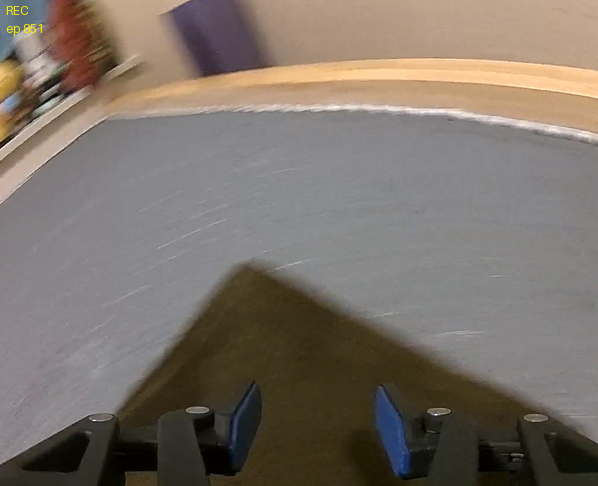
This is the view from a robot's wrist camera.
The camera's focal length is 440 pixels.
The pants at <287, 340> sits twelve inches from the camera.
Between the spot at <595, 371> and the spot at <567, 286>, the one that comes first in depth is the spot at <595, 371>.
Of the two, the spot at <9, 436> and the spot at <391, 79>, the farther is the spot at <391, 79>.
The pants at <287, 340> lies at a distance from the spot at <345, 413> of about three inches.
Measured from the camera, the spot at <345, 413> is nine inches away.
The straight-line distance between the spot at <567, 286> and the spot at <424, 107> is thirteen inches.
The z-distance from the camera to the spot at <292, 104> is twenty-five inches.
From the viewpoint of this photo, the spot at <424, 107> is twenty-one inches away.
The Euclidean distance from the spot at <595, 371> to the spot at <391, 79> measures eighteen inches.
